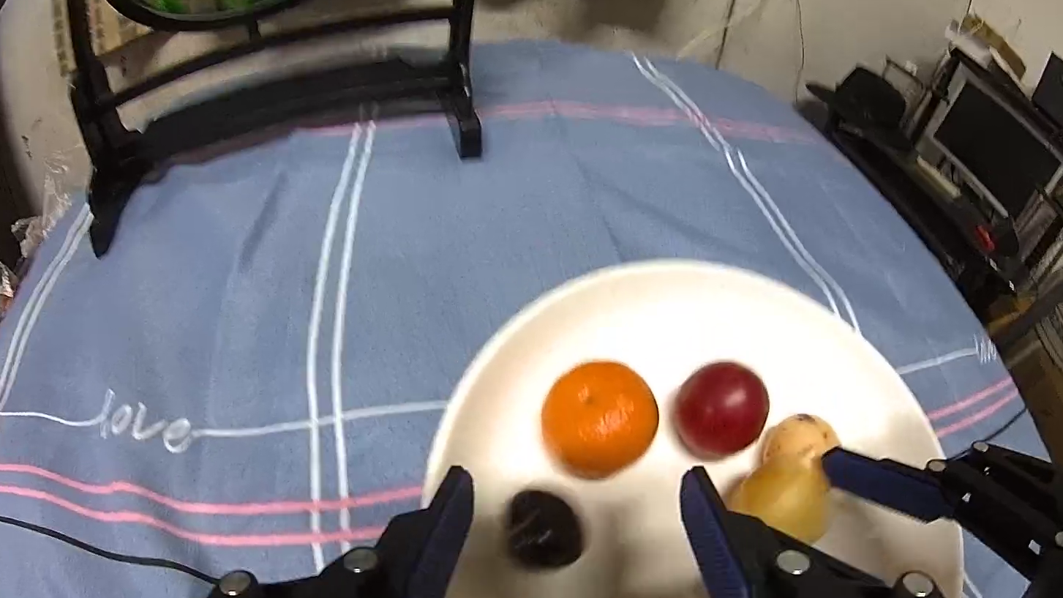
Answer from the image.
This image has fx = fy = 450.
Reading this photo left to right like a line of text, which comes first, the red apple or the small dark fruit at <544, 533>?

the small dark fruit

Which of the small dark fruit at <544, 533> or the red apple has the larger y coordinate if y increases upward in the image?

the red apple

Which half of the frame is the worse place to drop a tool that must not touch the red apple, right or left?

right

